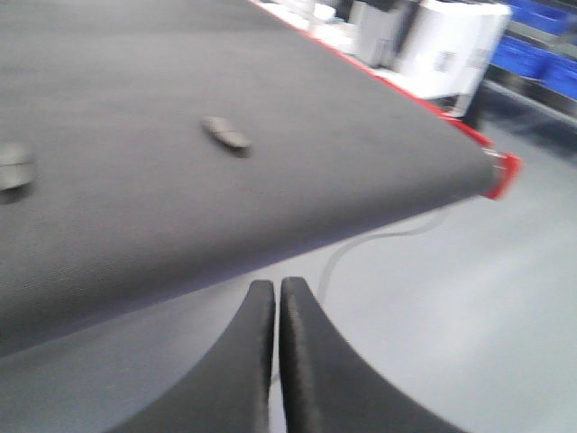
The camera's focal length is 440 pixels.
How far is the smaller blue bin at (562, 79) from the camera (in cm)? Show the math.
Real span ≈ 20.5 cm
Endpoints: (558, 92), (569, 59)
Apparent span = √((569 − 558)² + (92 − 59)²) = 35 px
Depth = focal length × real span / apparent span = 440 × 20.5 / 35 = 257.7 cm
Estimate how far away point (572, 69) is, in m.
2.74
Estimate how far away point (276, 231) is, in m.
0.57
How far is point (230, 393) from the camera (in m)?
0.07
